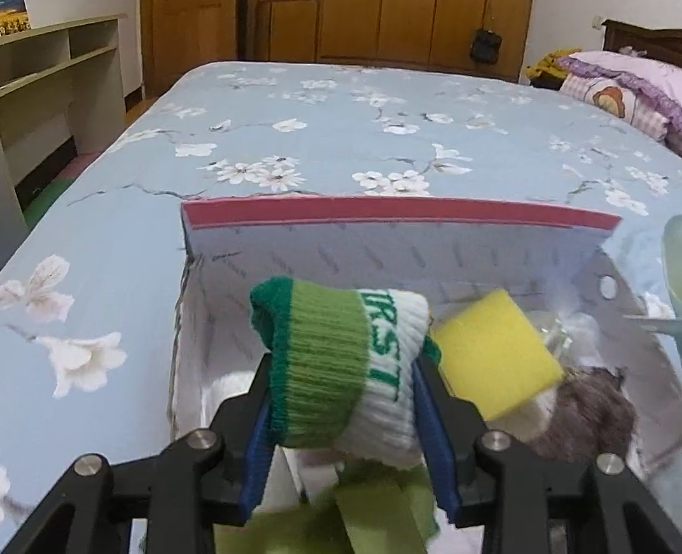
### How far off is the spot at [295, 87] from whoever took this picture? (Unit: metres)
approx. 0.818 metres

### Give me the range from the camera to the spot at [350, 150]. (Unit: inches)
approx. 20.1 inches

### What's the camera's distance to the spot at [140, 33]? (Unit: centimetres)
approx. 244.6 centimetres

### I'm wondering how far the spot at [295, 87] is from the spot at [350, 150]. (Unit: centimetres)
approx. 42.2 centimetres

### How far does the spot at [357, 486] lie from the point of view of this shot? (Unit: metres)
approx. 0.130 metres

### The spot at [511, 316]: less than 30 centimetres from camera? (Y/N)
Y

